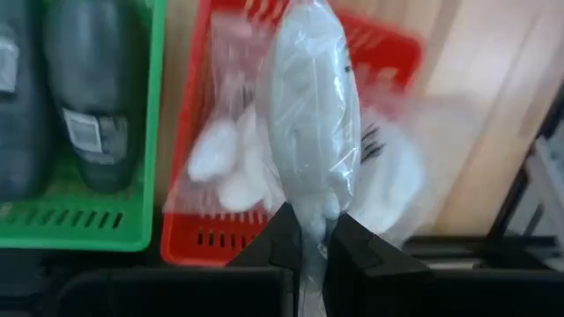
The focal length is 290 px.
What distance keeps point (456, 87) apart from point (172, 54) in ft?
0.683

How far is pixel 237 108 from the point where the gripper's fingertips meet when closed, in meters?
0.068

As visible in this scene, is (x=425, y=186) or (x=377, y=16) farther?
(x=425, y=186)

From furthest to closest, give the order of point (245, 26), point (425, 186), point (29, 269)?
point (425, 186), point (29, 269), point (245, 26)

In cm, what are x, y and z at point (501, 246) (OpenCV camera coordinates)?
(22.1, 8.6, 28.6)

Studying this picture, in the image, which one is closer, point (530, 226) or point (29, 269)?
point (29, 269)

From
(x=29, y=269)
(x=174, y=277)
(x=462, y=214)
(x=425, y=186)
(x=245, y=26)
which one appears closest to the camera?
(x=174, y=277)

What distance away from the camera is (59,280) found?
18.3cm

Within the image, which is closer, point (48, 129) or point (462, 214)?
point (48, 129)

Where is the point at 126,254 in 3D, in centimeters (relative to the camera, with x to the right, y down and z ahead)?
(-10.6, 6.3, 19.1)

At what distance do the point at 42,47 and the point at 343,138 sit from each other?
15.9 centimetres

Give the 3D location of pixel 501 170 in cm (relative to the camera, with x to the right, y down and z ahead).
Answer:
(20.5, 0.9, 26.5)

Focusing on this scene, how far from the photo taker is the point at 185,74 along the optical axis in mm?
176

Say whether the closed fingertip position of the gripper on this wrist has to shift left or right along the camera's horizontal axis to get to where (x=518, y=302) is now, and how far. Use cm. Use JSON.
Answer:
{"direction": "right", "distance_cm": 1.9}

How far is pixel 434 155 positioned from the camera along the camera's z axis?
242 mm

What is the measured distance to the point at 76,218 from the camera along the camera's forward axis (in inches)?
6.23

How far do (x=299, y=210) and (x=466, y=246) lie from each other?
27.0 centimetres

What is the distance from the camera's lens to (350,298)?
6.3 centimetres

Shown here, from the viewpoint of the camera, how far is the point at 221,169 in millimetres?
143

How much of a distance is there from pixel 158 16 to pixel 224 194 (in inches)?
3.34

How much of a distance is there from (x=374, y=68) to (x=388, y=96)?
1.8cm

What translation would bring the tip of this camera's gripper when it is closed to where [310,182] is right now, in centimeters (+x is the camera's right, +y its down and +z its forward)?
(-0.2, -1.2, -2.1)

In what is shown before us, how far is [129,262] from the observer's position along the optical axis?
19.2cm

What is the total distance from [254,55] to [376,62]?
69 millimetres

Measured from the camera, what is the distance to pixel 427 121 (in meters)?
0.228

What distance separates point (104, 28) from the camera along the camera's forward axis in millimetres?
132

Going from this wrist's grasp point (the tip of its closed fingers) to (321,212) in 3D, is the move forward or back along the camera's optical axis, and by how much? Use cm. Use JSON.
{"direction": "back", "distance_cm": 2.3}
